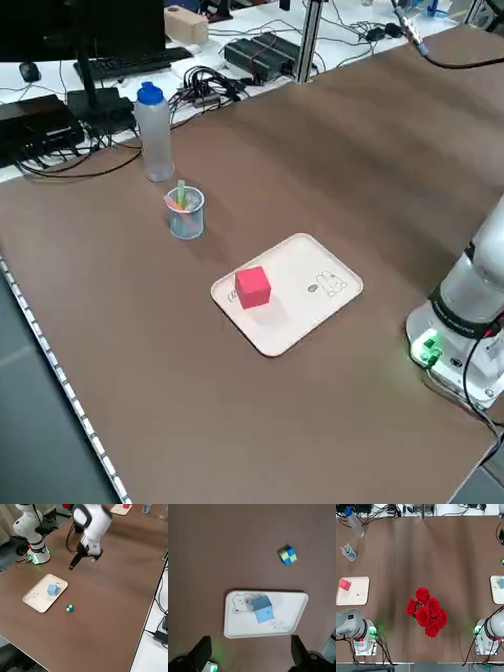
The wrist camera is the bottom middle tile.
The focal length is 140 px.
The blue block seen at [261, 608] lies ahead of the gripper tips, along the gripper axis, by 28.1 centimeters.
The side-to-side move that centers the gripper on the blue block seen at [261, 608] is 1.3 centimeters to the right.
